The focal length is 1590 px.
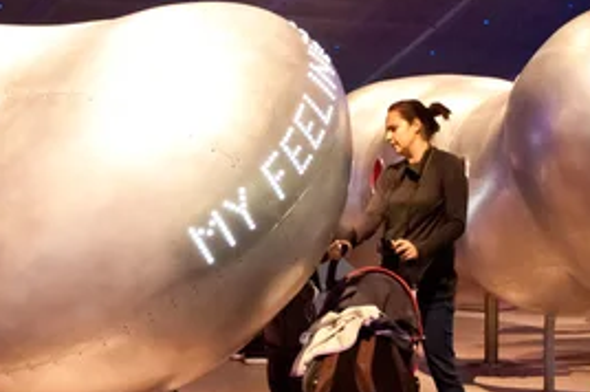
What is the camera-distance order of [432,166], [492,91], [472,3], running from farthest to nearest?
[472,3] > [492,91] > [432,166]

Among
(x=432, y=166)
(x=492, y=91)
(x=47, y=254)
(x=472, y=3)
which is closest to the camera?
(x=47, y=254)

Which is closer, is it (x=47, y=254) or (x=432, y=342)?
(x=47, y=254)

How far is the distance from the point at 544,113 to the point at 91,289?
3.84m

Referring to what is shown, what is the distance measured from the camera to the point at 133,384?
254 inches

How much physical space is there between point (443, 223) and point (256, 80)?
139 cm

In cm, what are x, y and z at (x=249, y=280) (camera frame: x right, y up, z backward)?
(-18, -34, -641)

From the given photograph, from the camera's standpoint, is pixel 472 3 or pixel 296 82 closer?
pixel 296 82

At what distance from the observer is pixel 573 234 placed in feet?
30.2

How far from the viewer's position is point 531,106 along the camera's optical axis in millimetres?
9252

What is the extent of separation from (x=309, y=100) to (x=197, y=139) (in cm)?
61

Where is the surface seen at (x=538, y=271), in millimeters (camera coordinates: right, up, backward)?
(1473, -460, -9670)

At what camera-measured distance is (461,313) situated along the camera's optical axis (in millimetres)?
16583

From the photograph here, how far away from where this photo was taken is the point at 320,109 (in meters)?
6.69

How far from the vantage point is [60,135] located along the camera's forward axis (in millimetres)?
6255

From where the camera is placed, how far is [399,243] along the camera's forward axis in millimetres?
7119

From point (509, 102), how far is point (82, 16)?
12.0 metres

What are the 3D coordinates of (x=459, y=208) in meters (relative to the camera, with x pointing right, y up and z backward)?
(0.77, -0.06, -7.49)

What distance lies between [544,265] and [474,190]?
710 mm

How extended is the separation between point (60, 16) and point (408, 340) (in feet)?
47.6

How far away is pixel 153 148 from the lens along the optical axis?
20.4 ft

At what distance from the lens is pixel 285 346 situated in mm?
8149

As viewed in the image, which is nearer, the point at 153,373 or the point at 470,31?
the point at 153,373
